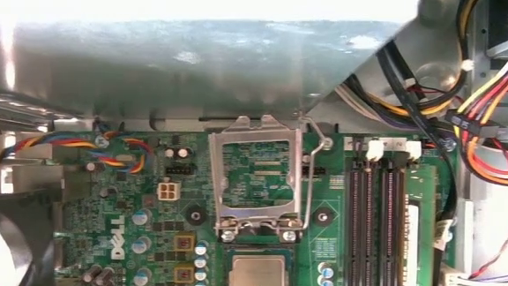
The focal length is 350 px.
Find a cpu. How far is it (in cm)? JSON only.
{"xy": [257, 278], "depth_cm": 20.0}
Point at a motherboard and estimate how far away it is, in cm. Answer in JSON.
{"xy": [93, 214], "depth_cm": 20.6}
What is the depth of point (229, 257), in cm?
20.2
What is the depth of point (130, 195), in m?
0.206
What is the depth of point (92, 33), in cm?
7.3
